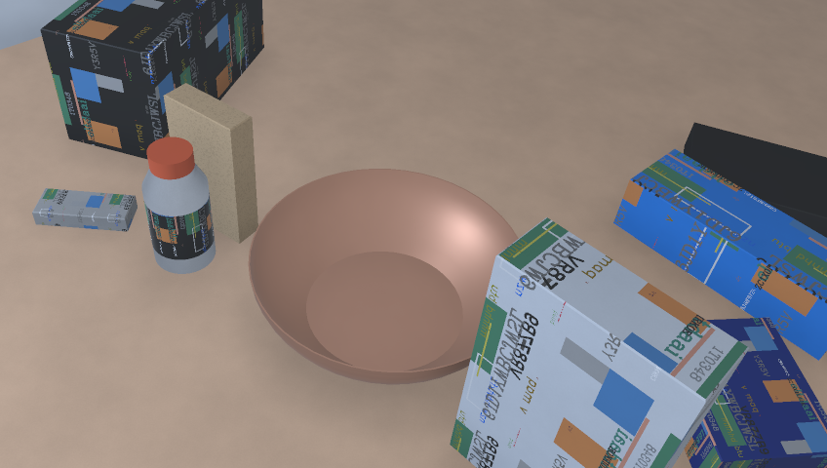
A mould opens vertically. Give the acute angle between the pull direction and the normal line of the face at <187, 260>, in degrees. Around 89°.
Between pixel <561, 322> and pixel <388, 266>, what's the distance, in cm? Around 24.8 centimetres.
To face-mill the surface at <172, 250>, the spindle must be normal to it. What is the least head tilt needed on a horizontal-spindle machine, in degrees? Around 0°.
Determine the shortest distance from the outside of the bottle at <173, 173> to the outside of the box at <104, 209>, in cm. Around 2.8 centimetres.
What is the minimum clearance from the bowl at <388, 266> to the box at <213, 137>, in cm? Around 3.2 centimetres.
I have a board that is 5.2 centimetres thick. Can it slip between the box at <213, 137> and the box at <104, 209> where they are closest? No.
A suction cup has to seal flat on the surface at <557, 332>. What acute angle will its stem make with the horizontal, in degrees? Around 0°.
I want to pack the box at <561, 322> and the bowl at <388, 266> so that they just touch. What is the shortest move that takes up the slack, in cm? Around 1.1 centimetres.
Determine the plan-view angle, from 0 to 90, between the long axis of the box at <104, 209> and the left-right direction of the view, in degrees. Around 1°.
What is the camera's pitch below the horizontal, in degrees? Around 44°.
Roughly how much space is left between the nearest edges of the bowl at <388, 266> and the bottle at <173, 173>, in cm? Around 4.2 centimetres.
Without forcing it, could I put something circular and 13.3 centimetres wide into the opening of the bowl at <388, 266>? Yes.
